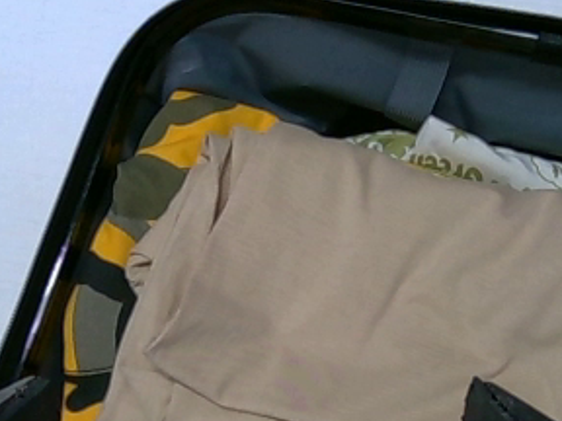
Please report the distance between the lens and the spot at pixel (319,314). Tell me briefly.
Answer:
About 32.7 cm from the camera.
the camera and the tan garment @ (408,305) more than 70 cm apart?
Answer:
no
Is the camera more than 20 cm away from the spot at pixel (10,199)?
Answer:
yes
